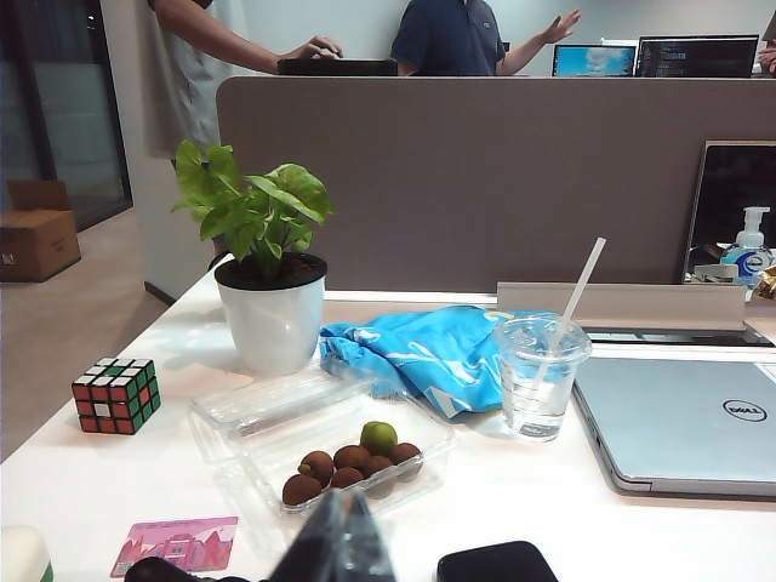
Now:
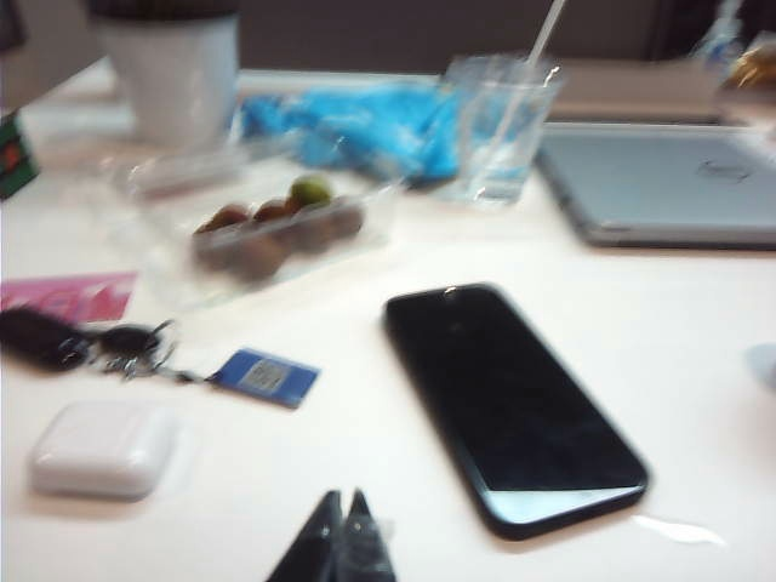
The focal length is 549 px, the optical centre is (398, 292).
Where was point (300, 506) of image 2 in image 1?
out of view
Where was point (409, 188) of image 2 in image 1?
[460, 423]
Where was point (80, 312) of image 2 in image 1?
[195, 559]
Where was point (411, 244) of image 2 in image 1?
[462, 487]
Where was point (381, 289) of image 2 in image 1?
[436, 539]
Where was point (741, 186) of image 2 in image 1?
[760, 429]
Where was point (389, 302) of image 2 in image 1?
[442, 563]
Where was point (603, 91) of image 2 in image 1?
[634, 309]
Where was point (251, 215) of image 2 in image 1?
[331, 460]
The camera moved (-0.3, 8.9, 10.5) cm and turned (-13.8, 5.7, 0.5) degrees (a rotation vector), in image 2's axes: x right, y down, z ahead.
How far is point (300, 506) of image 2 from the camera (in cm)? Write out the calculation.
In image 1: out of view, so can't triangulate
Estimated depth ≈ 23.7 cm
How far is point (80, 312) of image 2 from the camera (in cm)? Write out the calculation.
In image 1: (195, 559)
Lens distortion: small
Corrected for the turn = (195, 559) rotated by (13.8, -5.7, -0.5) degrees = (152, 419)
Disparity in y = 419 - 312 = 107 px
Pixels from centre = 419 - 292 = 127 px
Depth = (focal length · move down - pixels from centre · move ahead) / disparity = (549 · 8.9 - 127 · 10.5) / 107 = (4886.1 - 1333.5) / 107 = 3552.6 / 107 = 33.2 cm
